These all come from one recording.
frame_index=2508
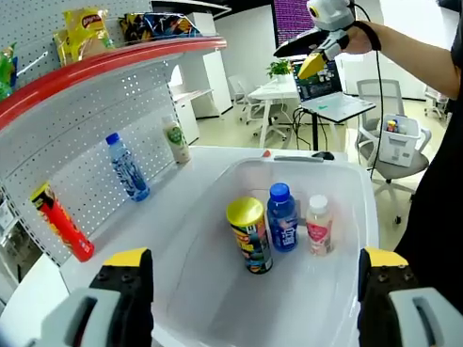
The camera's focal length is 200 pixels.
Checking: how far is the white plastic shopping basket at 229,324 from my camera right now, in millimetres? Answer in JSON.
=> {"value_mm": 349}
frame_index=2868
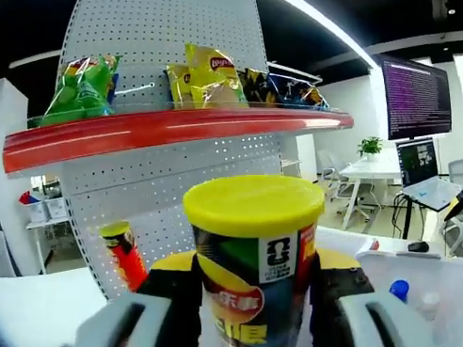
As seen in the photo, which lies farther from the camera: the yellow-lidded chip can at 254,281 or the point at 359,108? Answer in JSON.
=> {"value": "point at 359,108"}
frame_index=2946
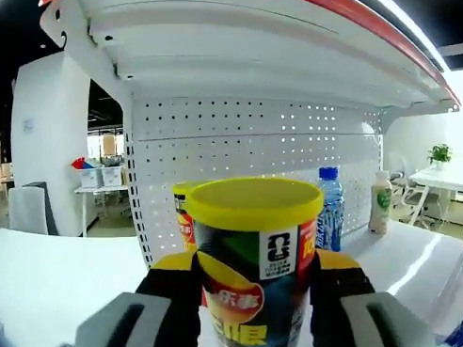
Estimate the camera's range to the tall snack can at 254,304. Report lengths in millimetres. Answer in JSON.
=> {"value_mm": 76}
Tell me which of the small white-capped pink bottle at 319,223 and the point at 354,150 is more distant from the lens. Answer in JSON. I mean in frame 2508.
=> {"value": "point at 354,150"}
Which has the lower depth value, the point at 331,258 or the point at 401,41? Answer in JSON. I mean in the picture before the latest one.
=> {"value": "point at 331,258"}
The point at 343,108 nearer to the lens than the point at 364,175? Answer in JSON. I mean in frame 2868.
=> {"value": false}
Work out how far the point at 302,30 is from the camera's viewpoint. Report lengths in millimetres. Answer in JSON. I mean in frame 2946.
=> {"value_mm": 135}
